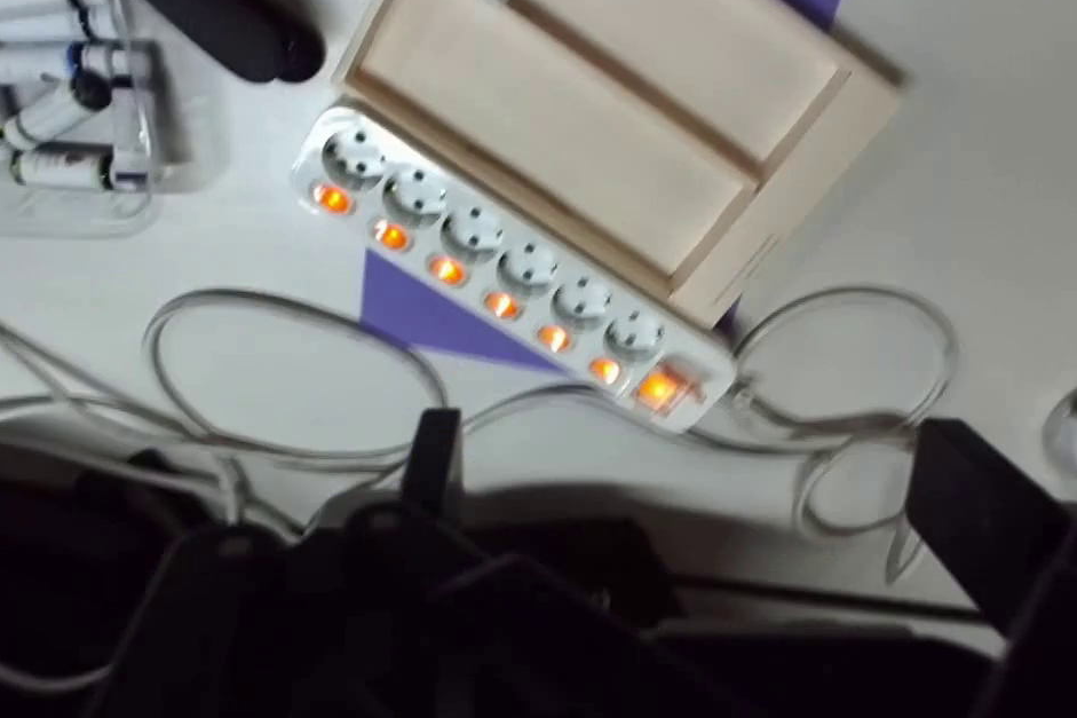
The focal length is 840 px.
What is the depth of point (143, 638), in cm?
9.0
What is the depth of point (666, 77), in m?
0.504
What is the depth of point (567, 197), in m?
0.544
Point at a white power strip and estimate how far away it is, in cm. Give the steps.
Location: (451, 236)
Edge pixels: (306, 142), (712, 403)
Size in pixels = sqrt((712 - 306)^2 + (403 - 142)^2) = 483 px
True size ≈ 31.0 cm
Distance = focal length * true size / size in pixels = 840 * 31.0 / 483 = 53.9 cm
